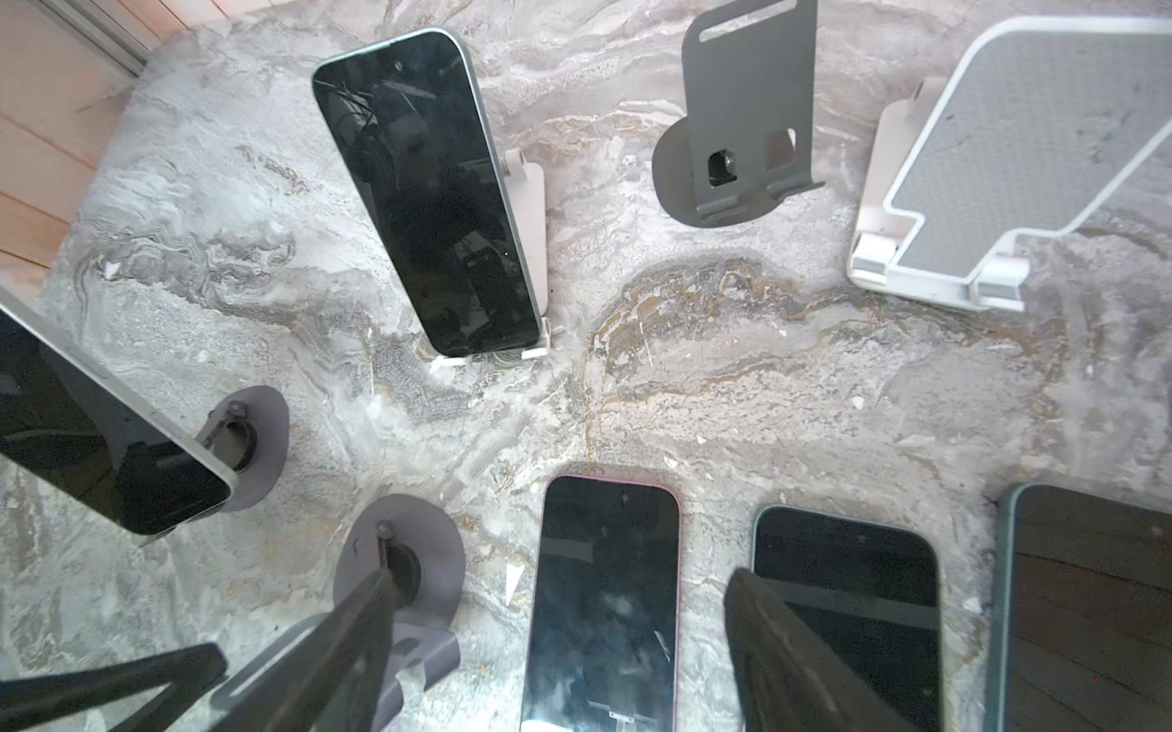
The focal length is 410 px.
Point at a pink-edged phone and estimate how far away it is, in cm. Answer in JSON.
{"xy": [603, 589], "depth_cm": 20.3}
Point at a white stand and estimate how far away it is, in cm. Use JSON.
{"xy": [531, 215], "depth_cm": 27.5}
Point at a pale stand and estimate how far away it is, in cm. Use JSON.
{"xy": [1015, 159], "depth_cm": 15.5}
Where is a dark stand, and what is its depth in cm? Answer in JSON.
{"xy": [254, 437], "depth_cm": 29.4}
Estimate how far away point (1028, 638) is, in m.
0.158
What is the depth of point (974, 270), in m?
0.188
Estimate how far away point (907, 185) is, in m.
0.175
